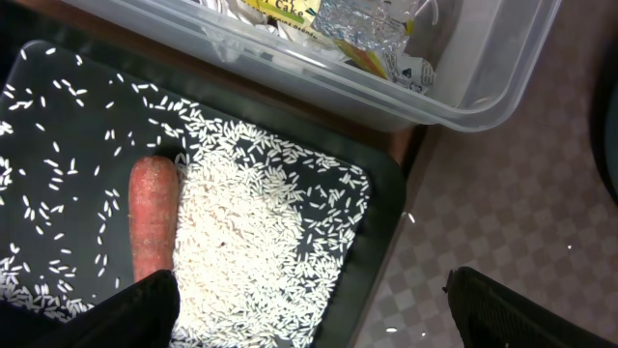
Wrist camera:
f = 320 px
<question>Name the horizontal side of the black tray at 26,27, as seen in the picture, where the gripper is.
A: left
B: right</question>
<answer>B</answer>
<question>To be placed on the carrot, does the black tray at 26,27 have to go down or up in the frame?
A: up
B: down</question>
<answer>B</answer>
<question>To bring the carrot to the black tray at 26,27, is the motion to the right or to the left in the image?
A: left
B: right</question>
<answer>A</answer>
